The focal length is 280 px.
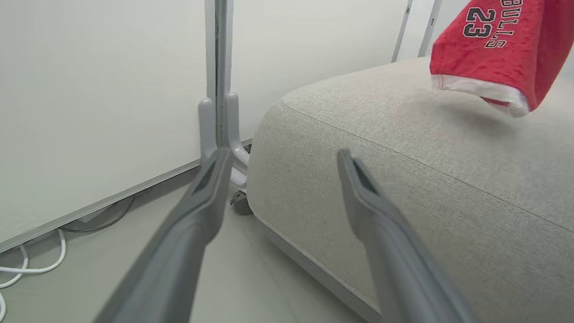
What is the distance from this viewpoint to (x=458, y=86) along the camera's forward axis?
33.7 centimetres

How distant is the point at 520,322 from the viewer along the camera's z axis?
262mm

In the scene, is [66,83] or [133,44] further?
[133,44]

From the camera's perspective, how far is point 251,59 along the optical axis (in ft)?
2.322

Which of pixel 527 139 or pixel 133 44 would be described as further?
pixel 133 44

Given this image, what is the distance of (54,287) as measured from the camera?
49.0 centimetres

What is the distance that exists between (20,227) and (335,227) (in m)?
0.531

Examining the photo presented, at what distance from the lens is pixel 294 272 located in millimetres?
567

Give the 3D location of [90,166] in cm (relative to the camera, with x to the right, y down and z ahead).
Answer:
(-36.7, 1.0, 52.1)

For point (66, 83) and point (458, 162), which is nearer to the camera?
point (458, 162)

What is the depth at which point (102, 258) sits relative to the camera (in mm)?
548

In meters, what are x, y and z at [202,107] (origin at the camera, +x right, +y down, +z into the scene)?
(-0.200, -0.127, 0.653)

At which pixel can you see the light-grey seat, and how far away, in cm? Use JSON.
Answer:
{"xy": [440, 168], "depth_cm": 30.1}

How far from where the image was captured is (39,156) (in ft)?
1.476

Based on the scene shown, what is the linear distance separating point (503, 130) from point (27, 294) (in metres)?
0.772

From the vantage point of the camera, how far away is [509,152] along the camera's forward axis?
0.988ft

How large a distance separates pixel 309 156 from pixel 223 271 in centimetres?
31.3

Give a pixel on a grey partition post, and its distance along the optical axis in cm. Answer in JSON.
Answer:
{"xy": [218, 111], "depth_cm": 71.0}

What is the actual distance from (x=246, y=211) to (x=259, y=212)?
177 millimetres
